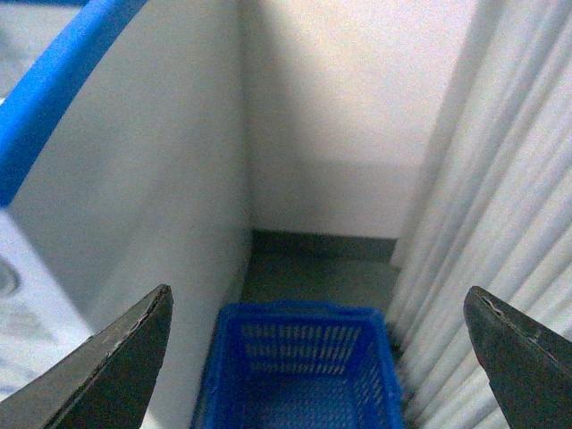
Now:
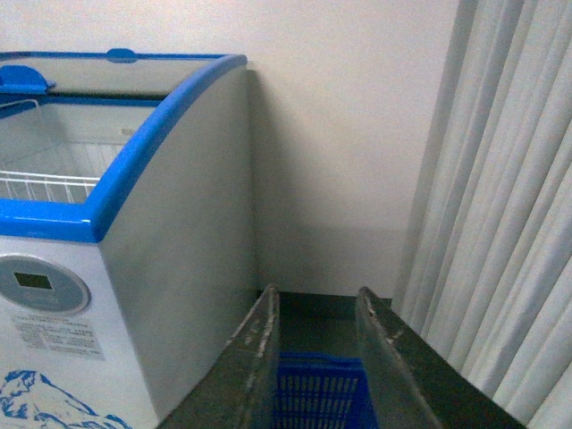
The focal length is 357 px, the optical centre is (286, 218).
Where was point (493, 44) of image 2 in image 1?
out of view
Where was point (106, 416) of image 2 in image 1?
hidden
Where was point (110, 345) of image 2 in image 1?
[63, 330]
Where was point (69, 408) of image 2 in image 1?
hidden
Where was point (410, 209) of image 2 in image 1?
[428, 143]
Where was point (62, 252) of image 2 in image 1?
out of view
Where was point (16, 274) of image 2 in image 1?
out of view
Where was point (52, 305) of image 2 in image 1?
out of view
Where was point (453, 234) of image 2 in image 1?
[488, 176]
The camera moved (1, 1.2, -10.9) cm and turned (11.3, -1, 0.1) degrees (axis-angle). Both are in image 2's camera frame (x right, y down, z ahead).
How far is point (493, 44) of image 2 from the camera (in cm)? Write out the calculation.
Match in image 1: out of view, so can't triangulate
Estimated depth ≈ 48.7 cm
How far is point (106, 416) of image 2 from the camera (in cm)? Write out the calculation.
Match in image 1: hidden, so can't triangulate
Estimated depth ≈ 45.6 cm
